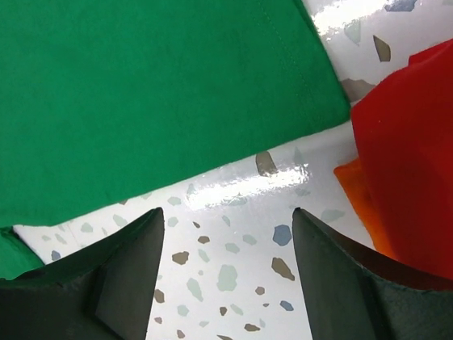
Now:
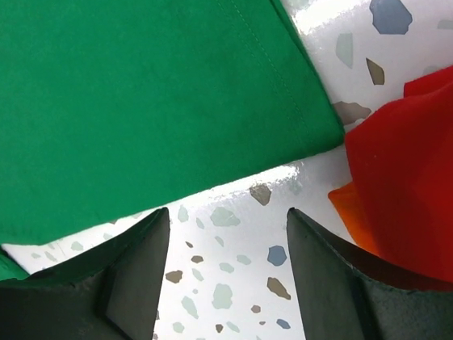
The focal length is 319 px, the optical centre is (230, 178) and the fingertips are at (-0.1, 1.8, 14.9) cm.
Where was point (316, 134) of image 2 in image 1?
[323, 110]
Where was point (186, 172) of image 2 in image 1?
[196, 151]
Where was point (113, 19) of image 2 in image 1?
[131, 0]
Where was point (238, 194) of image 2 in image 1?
[246, 172]
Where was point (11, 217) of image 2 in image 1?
[24, 198]
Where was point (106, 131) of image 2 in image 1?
[120, 111]
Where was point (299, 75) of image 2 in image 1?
[308, 52]
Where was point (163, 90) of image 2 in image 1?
[177, 69]
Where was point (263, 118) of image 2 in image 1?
[272, 95]
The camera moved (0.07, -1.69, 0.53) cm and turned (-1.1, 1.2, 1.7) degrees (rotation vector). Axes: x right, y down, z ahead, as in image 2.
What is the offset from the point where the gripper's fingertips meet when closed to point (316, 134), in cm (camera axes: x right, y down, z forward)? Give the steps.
Same point in image 1: (323, 110)
Lens distortion: small
Without the rotation = (323, 110) rotated by (1.1, -1.2, -1.7) degrees = (314, 101)
Disparity in y = 101 - 134 = -33 px
Pixels from centre = 101 - 178 = -77 px
Depth = (focal length * move down - pixels from centre * move ahead) / disparity = (319 * (-1.69) - (-77) * 0.53) / (-33) = (-539.11 - (-40.81)) / (-33) = -498.3 / (-33) = 15.1 cm
Right of the camera = (x - centre x) * depth / focal length = (316 - 230) * 15.1 / 319 = 4.1 cm
Down from the camera = (y - centre y) * depth / focal length = (134 - 178) * 15.1 / 319 = -2.1 cm
Offset = (right, down, depth) - fingertips = (4.1, -2.1, 15.1) - (-0.1, 1.8, 14.9) = (4.2, -3.9, 0.2) cm
Would the fingertips close on that exact spot? no
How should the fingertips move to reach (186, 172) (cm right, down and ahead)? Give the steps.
Same point in image 1: (196, 151)
Lens distortion: small
Without the rotation = (196, 151) rotated by (1.1, -1.2, -1.7) degrees = (188, 146)
Disparity in y = 146 - 172 = -26 px
Pixels from centre = 146 - 178 = -32 px
Depth = (focal length * move down - pixels from centre * move ahead) / disparity = (319 * (-1.69) - (-32) * 0.53) / (-26) = (-539.11 - (-16.96)) / (-26) = -522.15 / (-26) = 20.1 cm
Right of the camera = (x - centre x) * depth / focal length = (186 - 230) * 20.1 / 319 = -2.8 cm
Down from the camera = (y - centre y) * depth / focal length = (172 - 178) * 20.1 / 319 = -0.4 cm
Offset = (right, down, depth) - fingertips = (-2.8, -0.4, 20.1) - (-0.1, 1.8, 14.9) = (-2.7, -2.2, 5.2) cm
Would the fingertips close on that exact spot? no
